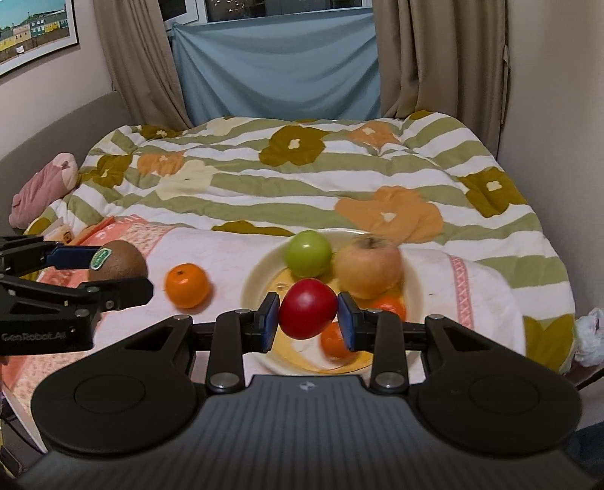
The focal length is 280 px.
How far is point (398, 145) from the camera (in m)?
1.001
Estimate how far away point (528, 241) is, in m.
0.503
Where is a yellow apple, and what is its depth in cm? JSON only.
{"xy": [368, 265], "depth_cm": 27.0}
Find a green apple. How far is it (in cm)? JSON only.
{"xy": [308, 253], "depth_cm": 31.4}
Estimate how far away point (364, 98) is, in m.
1.354
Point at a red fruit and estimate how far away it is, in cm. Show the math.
Position in the image: (308, 308)
Endpoints: (283, 332), (329, 286)
Size in pixels = sqrt((329 - 283)^2 + (332 - 286)^2) = 65 px
True size: about 3.3 cm
Depth = focal length * true size / size in pixels = 280 * 3.3 / 65 = 14.2 cm
